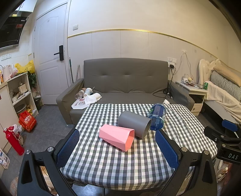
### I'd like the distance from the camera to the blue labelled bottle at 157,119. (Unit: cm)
29.4 centimetres

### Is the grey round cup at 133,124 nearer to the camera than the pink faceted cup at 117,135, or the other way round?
The pink faceted cup

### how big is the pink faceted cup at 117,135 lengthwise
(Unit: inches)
4.3 inches

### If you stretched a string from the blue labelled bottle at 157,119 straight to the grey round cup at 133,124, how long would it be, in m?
0.088 metres

